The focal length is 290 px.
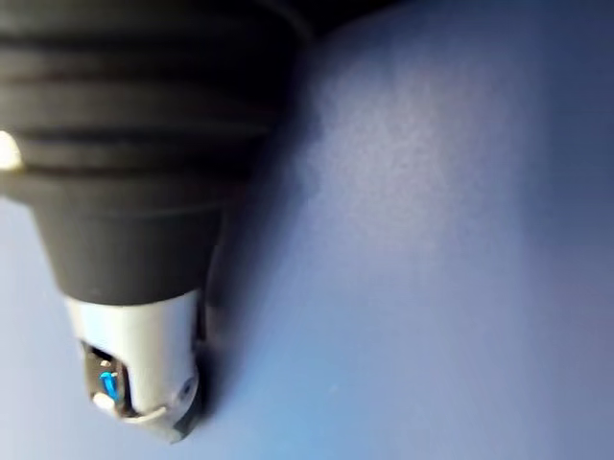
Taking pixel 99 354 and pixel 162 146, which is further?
pixel 99 354

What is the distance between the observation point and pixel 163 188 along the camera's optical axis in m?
0.084

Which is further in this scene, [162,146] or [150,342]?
[150,342]

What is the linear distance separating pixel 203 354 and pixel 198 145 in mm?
131

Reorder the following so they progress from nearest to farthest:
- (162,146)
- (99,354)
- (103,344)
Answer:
(162,146) → (103,344) → (99,354)

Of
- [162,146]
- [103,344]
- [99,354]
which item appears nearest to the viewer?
[162,146]

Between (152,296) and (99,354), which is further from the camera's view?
(99,354)

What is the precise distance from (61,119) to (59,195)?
3.6 centimetres

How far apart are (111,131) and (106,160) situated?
1.5 centimetres

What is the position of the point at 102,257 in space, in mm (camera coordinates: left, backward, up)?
(63, -94, -5)

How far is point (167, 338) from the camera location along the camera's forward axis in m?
0.102

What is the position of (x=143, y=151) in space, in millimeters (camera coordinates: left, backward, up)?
(44, -81, 25)

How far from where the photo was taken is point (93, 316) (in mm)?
97

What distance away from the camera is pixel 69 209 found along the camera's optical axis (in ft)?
0.295

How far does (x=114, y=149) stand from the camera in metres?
0.087

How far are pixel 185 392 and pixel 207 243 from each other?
0.253 feet

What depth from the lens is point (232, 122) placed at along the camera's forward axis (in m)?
0.082

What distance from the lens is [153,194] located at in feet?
0.293

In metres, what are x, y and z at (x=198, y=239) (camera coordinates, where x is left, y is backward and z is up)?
(0.033, -0.095, 0.001)

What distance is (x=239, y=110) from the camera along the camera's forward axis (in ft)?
0.270

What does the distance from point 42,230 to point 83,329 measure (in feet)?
0.119

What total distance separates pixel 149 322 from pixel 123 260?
0.023 m

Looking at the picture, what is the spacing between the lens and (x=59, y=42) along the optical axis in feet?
0.324
